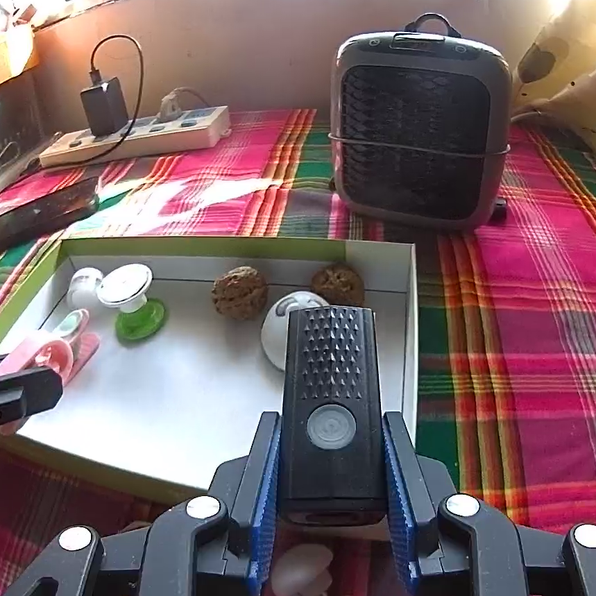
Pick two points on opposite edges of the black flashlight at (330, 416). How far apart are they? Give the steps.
Actual size ≈ 2.6 cm
Opposite edges: (282, 416), (381, 416)
Size in pixels = 381 − 282 = 99 px
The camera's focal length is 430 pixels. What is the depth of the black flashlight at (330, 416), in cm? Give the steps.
Depth = focal length × actual size ÷ size in pixels = 430 × 2.6 ÷ 99 = 11.3 cm
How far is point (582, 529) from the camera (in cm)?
6.3
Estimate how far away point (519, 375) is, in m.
0.203
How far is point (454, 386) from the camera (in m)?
0.201
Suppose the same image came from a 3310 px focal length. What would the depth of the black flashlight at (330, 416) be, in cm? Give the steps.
Depth = focal length × actual size ÷ size in pixels = 3310 × 2.6 ÷ 99 = 86.9 cm
